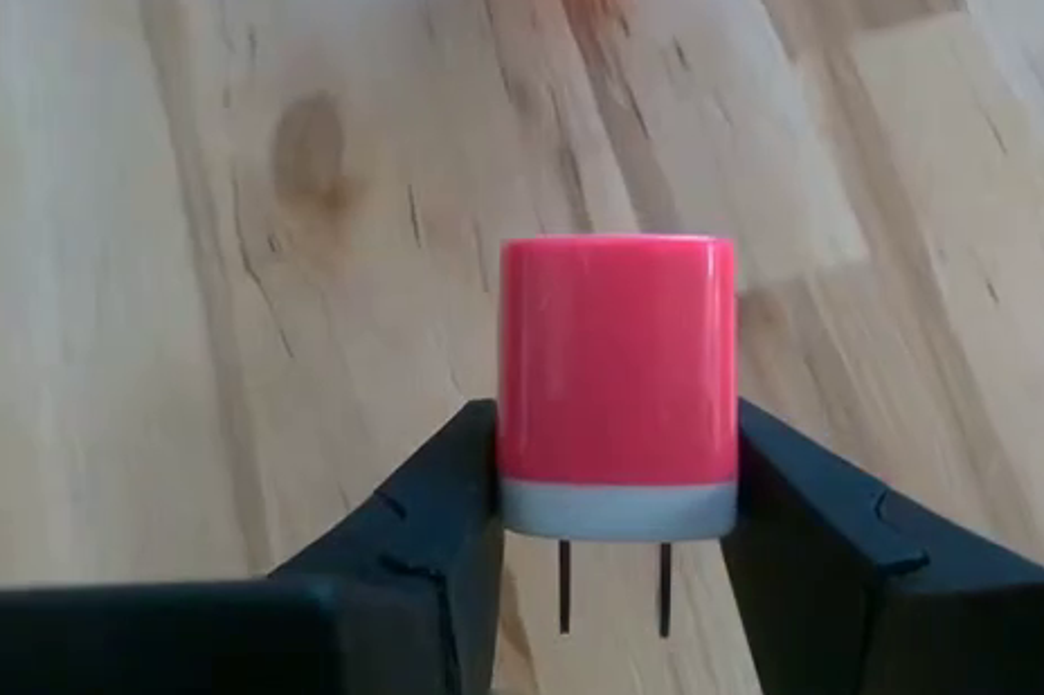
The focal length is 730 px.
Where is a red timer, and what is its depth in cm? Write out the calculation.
Location: (617, 302)
Opposite edges: (500, 432), (734, 432)
Apparent size = 734 - 500 = 234 px
Actual size ≈ 2.7 cm
Distance from the camera = focal length · actual size / apparent size = 730 · 2.7 / 234 = 8.4 cm
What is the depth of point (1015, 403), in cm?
14.1
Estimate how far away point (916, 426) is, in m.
0.141
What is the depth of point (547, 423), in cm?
8.1
